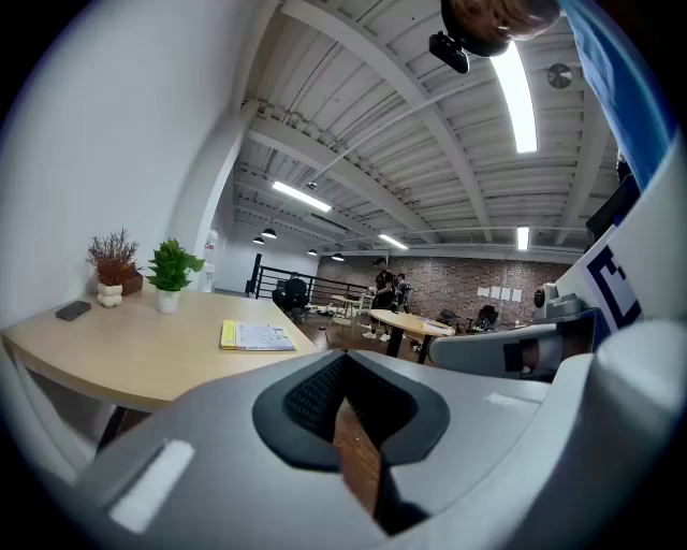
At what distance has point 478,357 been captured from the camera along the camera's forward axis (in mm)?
82

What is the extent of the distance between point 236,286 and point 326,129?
4894mm

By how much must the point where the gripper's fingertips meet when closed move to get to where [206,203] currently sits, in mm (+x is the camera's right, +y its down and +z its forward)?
(-1329, -719, 1131)

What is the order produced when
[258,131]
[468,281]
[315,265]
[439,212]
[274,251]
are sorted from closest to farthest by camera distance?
[258,131] → [439,212] → [468,281] → [274,251] → [315,265]

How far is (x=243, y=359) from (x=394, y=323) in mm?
1284

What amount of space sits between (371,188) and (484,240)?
11.897 ft

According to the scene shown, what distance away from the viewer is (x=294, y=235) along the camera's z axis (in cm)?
543.0

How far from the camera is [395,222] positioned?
173.26 inches

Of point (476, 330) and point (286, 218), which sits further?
point (286, 218)

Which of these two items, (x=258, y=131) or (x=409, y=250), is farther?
(x=409, y=250)

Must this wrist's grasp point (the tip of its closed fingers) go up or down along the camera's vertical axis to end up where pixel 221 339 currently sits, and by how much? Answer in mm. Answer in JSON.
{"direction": "down", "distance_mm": 166}

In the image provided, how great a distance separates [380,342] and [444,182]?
3147 mm

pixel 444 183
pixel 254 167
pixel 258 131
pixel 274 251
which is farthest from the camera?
pixel 274 251

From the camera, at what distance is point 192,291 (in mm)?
830

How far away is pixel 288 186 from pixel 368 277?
3.54m

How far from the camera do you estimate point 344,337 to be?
9.367ft

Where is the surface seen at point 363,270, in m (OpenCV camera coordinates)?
(0.720, -0.046, 5.336)

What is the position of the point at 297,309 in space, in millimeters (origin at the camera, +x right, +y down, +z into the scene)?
(-952, 836, 3396)

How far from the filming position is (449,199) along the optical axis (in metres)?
2.70

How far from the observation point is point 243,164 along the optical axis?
9.066 ft

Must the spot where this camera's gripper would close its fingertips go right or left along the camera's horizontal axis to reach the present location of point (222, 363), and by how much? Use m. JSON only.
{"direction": "left", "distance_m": 0.323}

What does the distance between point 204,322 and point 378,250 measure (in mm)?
5631

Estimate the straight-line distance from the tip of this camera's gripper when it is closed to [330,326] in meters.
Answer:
3.47

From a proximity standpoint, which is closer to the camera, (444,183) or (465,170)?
(465,170)

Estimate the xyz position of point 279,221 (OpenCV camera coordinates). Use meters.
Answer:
(-2.067, -1.659, 5.071)

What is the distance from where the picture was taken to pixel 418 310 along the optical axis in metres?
4.79

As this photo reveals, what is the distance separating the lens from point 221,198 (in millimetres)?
2669
